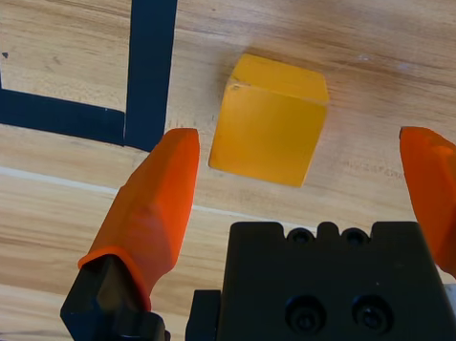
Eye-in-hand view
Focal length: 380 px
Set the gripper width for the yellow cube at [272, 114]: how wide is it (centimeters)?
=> 4 cm
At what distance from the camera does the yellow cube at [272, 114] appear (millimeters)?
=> 138 mm
